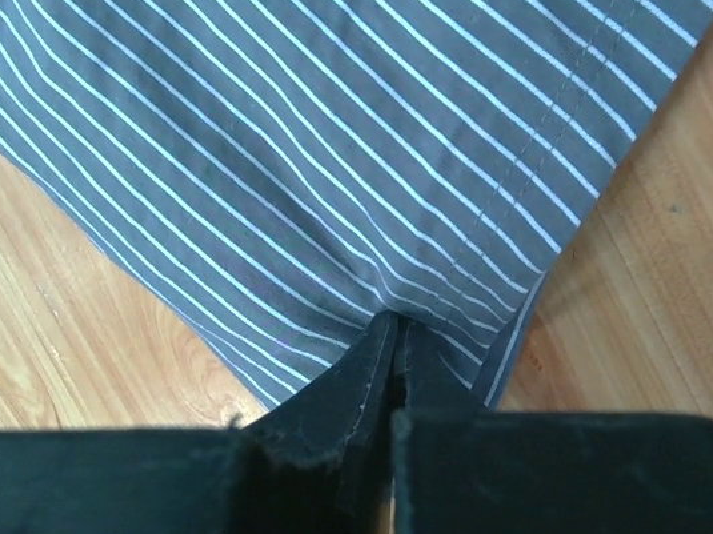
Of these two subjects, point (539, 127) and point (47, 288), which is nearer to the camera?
point (539, 127)

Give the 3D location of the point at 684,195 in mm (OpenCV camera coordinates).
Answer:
(71, -16, 116)

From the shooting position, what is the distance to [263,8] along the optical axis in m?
0.13

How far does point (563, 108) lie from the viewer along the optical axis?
115mm

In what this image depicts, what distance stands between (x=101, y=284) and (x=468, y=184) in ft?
0.43

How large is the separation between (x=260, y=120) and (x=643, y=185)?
0.299ft

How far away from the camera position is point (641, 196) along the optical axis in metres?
0.12

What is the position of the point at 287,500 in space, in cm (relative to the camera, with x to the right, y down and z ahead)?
(-0.5, 1.9, 4.7)

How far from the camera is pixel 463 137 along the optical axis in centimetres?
12.4

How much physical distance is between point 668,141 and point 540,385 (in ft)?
0.22

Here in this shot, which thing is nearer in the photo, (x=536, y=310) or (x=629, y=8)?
(x=629, y=8)

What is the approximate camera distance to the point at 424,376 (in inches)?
3.93

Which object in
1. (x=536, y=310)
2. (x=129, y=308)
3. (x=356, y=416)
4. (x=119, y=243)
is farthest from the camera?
(x=129, y=308)

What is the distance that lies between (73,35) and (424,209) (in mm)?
99

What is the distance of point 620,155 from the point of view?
0.374 feet

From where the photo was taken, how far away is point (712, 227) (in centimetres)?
11.5

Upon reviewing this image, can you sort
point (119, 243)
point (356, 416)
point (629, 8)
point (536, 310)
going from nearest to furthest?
point (356, 416) < point (629, 8) < point (536, 310) < point (119, 243)

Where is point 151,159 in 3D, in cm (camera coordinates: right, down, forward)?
(-5.1, -2.7, 15.0)

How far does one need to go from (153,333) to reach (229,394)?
32mm

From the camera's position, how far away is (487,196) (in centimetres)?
12.4

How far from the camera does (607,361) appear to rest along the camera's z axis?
0.13 metres

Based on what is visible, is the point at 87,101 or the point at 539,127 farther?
the point at 87,101

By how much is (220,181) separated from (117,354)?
90mm
